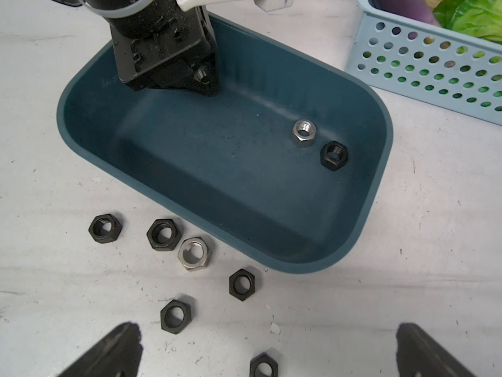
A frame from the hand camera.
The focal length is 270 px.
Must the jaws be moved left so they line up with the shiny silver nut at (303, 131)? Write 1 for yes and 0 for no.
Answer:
0
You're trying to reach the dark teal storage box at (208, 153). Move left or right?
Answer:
left
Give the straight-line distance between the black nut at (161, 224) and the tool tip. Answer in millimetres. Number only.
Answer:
162
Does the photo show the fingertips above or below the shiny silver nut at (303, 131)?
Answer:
below
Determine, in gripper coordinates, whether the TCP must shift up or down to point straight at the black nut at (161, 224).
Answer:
down
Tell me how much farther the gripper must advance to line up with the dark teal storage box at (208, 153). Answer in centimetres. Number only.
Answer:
18.6
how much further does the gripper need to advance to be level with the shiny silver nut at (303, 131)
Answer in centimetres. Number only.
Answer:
21.2
